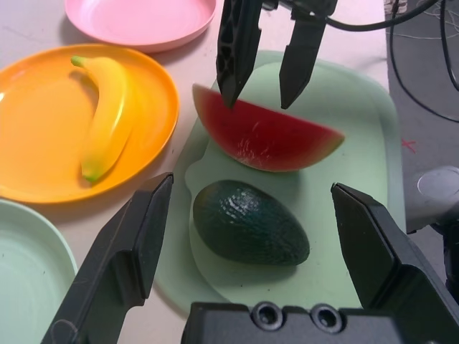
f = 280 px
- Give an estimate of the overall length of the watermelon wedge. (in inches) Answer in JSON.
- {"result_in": 4.2}
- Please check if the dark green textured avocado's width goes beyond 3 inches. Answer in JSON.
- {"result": false}
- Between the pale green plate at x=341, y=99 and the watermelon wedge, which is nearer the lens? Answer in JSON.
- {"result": "watermelon wedge"}
